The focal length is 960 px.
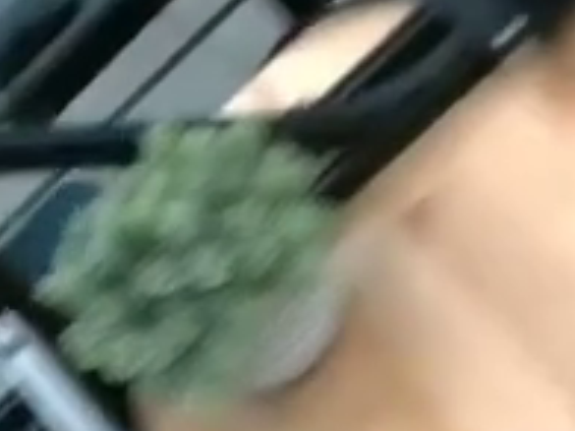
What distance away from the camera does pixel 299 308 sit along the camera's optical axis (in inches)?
19.01

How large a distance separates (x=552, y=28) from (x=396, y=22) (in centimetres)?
11.0

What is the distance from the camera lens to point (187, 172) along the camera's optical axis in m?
0.464

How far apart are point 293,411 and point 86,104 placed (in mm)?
452

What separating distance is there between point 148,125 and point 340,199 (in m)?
0.138

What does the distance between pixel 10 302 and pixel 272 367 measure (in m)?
0.158

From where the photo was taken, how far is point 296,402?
20.15 inches

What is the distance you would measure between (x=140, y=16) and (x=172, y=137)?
1.356 ft

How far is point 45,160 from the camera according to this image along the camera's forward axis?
503mm

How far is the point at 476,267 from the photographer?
498 millimetres

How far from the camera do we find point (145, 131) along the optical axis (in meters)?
0.504

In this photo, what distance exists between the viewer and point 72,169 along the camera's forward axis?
509 millimetres

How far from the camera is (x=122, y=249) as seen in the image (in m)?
0.459

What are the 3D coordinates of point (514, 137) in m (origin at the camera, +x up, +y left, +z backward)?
(0.040, -0.119, -0.536)

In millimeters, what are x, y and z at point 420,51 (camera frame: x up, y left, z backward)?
(97, -78, -607)

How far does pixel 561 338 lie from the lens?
0.443 m

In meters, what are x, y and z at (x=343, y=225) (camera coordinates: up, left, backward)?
(-0.007, -0.031, -0.576)
